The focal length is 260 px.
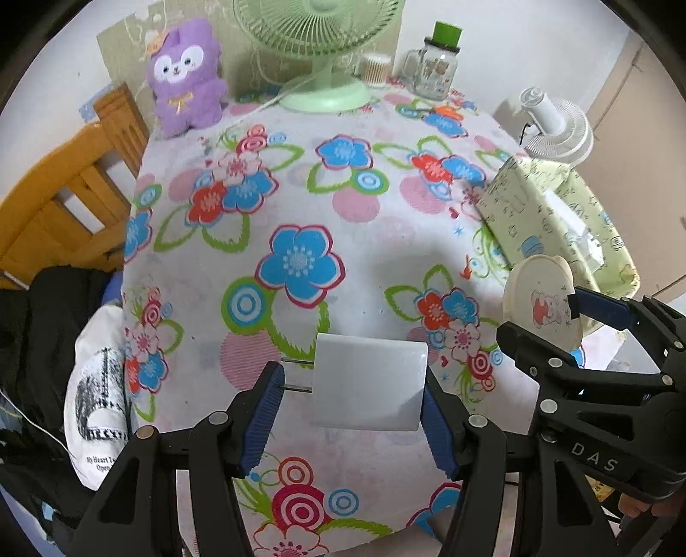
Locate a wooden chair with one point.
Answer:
(51,227)

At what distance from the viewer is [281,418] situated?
20.2 cm

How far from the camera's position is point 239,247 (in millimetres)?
257

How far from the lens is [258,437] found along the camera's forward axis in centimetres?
7.6

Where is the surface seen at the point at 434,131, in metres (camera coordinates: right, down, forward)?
(0.150, -0.283, 0.360)

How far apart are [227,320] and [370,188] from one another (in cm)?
21.7

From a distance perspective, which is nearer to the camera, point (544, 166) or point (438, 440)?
point (438, 440)

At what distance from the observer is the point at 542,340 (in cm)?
10.2

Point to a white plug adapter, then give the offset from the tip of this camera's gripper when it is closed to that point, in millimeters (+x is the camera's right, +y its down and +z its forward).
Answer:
(369, 381), offset (9, -3, -34)

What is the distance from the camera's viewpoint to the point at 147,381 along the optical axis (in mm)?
198

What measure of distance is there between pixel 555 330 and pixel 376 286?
164 millimetres

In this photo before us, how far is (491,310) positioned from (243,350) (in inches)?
9.84

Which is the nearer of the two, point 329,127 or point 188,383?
point 188,383

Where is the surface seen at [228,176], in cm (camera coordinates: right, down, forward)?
(-15.3, -16.1, 29.4)

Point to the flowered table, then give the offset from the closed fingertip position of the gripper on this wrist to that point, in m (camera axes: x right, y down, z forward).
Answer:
(300,214), offset (-0.049, -0.127, 0.145)

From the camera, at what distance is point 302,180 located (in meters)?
0.29

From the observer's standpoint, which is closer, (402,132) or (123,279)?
(123,279)

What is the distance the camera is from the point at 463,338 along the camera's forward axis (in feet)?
0.78

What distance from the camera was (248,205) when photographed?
278 millimetres

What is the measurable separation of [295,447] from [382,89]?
1.990 feet
